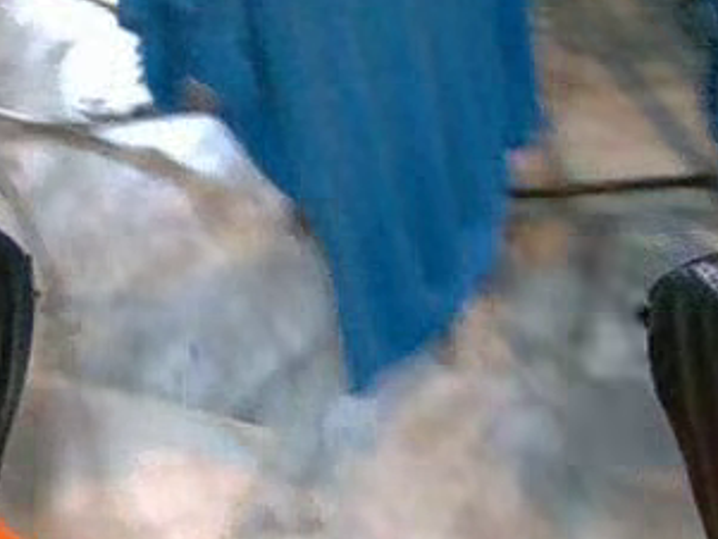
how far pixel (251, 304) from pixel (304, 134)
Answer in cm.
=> 55.7 cm.
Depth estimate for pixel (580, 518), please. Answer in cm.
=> 97.3 cm.
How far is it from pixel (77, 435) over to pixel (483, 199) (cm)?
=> 54.3 cm.
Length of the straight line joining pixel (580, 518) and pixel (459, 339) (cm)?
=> 27.1 cm.
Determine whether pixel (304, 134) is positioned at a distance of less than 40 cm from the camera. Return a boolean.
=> False
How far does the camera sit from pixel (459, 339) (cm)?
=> 116.8 cm.
